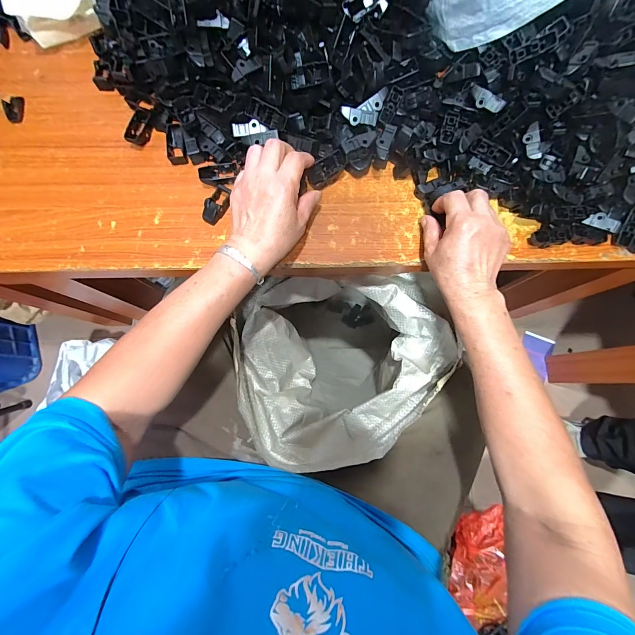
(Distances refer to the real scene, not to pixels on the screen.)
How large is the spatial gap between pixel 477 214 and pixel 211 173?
336 mm

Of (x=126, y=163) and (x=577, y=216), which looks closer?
(x=577, y=216)

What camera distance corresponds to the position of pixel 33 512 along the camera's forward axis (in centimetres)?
18.7

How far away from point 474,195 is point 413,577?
0.387 metres

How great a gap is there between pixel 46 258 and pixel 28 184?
11.4 cm

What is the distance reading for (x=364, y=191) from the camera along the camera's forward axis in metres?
0.429

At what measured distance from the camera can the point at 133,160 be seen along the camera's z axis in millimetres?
438

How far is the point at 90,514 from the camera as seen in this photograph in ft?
0.648

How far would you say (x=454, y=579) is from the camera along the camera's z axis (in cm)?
56.0

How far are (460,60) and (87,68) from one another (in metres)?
0.533

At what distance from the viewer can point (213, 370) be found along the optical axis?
476 millimetres

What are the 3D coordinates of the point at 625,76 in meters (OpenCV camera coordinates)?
(0.364, -0.285, 0.375)

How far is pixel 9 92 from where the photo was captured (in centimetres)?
45.3

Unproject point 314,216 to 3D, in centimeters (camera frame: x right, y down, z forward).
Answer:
(-0.3, -13.5, 42.1)

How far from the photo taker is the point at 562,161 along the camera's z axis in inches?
15.89

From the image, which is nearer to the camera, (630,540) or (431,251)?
(431,251)

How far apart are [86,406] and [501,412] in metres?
0.378

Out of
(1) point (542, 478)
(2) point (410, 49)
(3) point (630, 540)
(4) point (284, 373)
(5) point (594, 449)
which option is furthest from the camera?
(5) point (594, 449)

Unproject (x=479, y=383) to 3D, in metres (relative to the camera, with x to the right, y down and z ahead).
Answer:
(0.169, 0.068, 0.331)

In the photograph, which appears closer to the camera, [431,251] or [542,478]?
[542,478]

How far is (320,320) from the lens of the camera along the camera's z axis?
97.4 cm

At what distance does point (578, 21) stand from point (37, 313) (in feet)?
3.835

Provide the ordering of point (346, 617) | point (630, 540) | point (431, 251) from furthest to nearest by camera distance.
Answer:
1. point (630, 540)
2. point (431, 251)
3. point (346, 617)
